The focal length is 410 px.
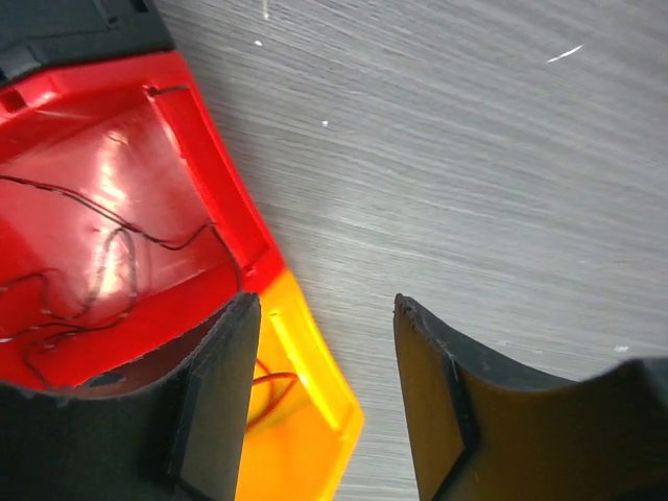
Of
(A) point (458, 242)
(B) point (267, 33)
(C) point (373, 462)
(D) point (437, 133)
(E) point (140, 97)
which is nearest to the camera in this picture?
(E) point (140, 97)

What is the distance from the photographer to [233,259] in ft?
0.676

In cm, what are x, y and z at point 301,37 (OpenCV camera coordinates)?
(-1.9, -11.8, 22.2)

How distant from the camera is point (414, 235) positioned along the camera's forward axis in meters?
0.270

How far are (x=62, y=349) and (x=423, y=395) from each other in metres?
0.227

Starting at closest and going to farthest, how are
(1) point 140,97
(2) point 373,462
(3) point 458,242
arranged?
(1) point 140,97
(3) point 458,242
(2) point 373,462

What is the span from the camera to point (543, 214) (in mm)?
284

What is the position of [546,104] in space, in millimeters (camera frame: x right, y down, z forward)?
(136, -95, 261)

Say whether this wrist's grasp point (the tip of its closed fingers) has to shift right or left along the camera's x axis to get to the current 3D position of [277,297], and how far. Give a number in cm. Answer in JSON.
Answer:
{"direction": "left", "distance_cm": 2.7}

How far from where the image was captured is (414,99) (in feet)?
0.801

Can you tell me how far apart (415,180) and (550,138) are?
0.097 meters

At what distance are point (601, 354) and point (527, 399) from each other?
351mm

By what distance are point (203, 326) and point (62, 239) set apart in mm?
169

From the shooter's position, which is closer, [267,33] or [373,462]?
[267,33]

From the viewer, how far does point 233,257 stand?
20.6 cm

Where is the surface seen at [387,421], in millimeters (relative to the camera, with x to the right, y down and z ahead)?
(40, 128, 310)

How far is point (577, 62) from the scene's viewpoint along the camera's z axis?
25.7cm

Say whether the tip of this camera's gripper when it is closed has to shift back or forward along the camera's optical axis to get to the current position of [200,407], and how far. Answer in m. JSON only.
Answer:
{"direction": "back", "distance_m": 0.068}

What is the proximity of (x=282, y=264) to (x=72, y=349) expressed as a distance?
0.133 meters

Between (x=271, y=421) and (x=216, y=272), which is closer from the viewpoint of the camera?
(x=216, y=272)

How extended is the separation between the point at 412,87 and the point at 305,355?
169 mm

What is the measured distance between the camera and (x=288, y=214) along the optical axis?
250 mm

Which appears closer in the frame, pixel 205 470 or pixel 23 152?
pixel 205 470

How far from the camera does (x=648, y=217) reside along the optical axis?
303 millimetres

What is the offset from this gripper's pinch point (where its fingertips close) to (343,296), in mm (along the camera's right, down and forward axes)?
(9, 11, 124)

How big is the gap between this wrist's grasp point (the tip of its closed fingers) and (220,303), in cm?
9.1

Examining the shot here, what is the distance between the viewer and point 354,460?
31.5 centimetres
